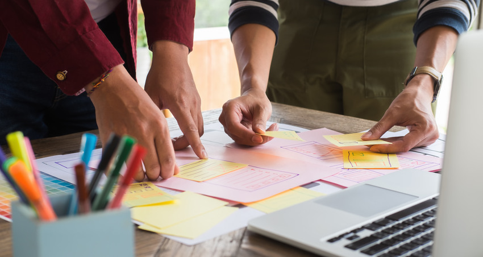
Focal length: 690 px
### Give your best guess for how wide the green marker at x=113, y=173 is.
0.9 centimetres.

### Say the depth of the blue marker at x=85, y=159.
69.5 centimetres.

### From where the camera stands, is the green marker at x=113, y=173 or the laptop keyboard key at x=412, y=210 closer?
The green marker.

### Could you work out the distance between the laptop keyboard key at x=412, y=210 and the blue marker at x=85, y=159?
42.0 centimetres.

